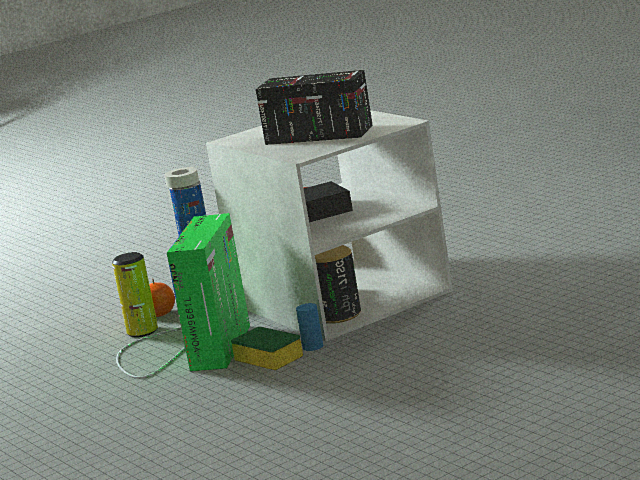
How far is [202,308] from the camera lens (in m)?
2.488

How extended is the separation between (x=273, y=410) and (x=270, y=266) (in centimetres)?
36.3

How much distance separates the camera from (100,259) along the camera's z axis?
10.376ft

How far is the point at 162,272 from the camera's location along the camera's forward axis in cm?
302.3

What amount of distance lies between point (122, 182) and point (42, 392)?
3.981 feet

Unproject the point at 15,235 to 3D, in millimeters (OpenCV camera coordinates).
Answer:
(-636, -9, 3421)

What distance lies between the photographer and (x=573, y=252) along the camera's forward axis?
2.769 metres

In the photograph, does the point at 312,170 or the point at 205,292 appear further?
the point at 312,170

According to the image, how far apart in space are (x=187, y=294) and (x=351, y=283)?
0.907ft

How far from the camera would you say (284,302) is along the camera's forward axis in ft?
8.636

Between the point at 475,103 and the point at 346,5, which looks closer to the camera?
the point at 475,103

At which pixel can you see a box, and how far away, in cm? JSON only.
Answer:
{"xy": [208, 291], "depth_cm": 247.8}

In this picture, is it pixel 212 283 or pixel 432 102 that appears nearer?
pixel 212 283

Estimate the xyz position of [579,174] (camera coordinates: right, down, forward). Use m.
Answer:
(0.506, -0.128, 3.195)

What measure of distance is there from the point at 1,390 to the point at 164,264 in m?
0.565

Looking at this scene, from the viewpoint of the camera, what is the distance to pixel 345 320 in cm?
260.6

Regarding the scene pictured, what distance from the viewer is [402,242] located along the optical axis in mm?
2755

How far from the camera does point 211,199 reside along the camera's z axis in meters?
3.445
